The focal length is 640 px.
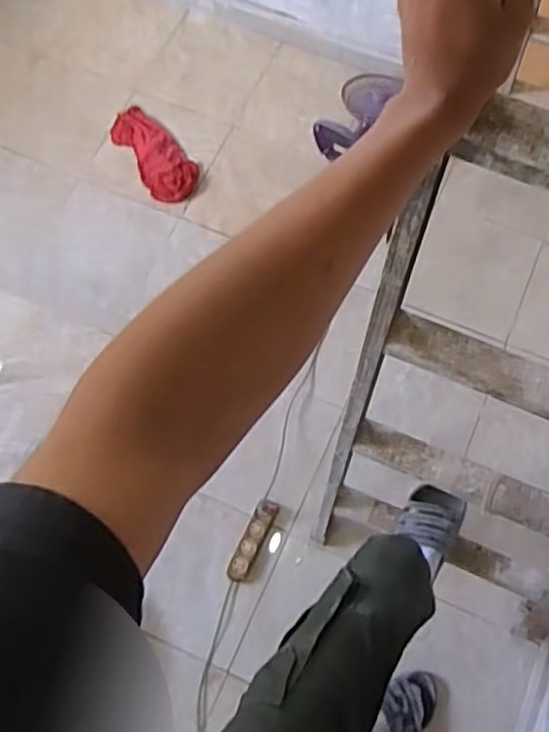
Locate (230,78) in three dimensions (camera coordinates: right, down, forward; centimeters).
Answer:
(-10.1, -76.1, 168.8)

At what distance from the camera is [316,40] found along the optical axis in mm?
1653

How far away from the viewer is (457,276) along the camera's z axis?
1501mm

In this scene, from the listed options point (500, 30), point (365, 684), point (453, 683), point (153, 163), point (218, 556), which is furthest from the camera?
point (153, 163)

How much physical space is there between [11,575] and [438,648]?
4.181 ft

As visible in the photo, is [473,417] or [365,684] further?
[473,417]

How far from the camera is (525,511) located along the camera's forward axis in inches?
34.59

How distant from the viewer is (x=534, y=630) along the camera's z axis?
1.256 meters

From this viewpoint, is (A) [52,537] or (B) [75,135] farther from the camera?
(B) [75,135]

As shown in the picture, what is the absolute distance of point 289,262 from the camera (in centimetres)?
31.1

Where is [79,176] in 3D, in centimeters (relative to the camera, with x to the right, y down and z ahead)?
(-45.5, -47.0, 166.5)

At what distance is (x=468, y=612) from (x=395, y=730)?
259mm

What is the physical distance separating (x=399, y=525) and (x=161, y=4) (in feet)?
4.739

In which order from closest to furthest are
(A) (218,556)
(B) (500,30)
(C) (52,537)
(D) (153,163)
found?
(C) (52,537) < (B) (500,30) < (A) (218,556) < (D) (153,163)

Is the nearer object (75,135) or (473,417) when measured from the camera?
(473,417)

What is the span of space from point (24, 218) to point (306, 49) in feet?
2.742

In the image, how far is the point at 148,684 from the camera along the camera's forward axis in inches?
10.76

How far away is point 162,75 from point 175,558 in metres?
1.188

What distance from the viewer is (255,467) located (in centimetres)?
143.0

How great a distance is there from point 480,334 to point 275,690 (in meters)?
1.025

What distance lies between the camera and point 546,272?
1.431 meters

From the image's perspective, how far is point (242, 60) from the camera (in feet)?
5.524

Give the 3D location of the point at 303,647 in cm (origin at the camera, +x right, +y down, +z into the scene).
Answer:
(3.6, 27.4, 65.4)
